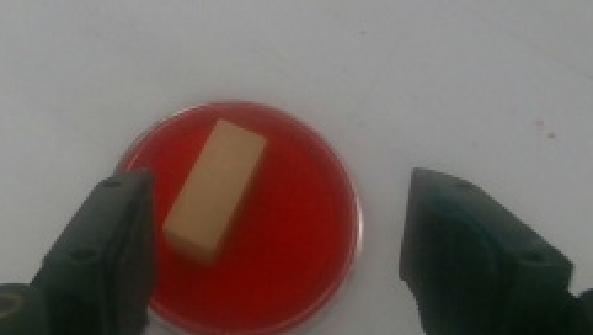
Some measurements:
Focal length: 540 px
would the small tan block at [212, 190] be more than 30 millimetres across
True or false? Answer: false
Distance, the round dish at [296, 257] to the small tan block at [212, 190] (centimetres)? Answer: 3.8 centimetres
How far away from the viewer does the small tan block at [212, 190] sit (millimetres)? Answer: 140 millimetres
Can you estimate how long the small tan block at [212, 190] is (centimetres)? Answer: 3.8 centimetres
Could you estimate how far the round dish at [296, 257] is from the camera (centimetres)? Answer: 16.1 centimetres
